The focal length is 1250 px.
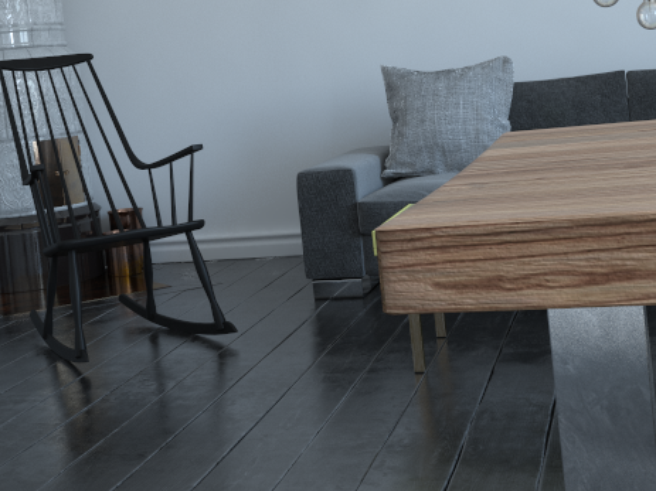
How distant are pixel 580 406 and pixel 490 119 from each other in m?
3.84

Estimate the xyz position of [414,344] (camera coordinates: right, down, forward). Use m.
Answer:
(0.23, 0.26, 3.47)

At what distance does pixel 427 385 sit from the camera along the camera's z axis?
334 centimetres

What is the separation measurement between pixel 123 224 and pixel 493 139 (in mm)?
1879

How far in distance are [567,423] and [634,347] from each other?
0.30ft

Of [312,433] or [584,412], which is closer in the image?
[584,412]

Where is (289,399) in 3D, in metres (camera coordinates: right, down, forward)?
(-0.10, 0.40, 3.30)

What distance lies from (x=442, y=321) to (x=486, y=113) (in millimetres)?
1323

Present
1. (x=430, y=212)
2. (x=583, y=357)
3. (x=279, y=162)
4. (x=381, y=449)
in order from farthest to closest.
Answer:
1. (x=279, y=162)
2. (x=381, y=449)
3. (x=583, y=357)
4. (x=430, y=212)

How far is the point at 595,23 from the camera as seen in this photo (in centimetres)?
543

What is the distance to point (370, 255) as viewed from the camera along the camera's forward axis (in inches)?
182

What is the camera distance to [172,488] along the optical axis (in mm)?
2661

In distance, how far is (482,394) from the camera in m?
3.22

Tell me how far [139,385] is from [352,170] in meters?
1.36

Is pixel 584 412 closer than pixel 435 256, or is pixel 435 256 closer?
pixel 435 256

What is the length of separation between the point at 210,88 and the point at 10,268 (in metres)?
1.26

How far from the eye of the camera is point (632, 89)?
5081mm

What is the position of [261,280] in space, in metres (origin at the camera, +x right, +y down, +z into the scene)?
(-0.28, 0.15, 5.24)

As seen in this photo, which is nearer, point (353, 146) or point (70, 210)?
point (70, 210)

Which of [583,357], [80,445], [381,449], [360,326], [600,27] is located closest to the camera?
[583,357]

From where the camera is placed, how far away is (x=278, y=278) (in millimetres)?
5295

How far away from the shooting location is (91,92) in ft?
19.7

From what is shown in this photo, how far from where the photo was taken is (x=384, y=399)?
3.23 m
